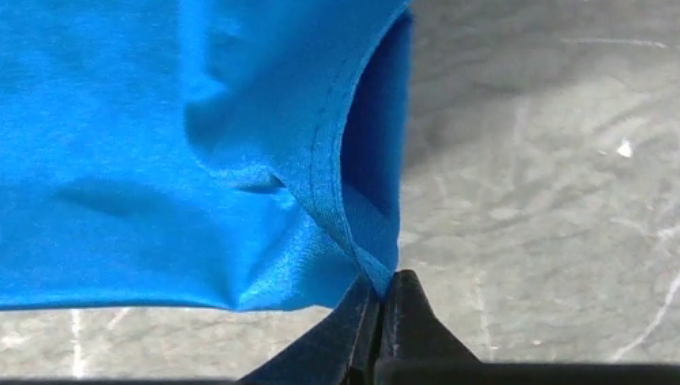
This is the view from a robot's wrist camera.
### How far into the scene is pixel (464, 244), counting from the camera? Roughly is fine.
22 centimeters

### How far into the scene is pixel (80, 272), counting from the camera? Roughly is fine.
22 centimeters

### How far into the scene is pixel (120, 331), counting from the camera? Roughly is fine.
24 centimeters

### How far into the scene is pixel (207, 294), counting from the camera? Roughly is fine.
22 centimeters

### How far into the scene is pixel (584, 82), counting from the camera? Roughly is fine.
19 centimeters

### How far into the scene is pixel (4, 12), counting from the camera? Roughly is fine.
19 centimeters

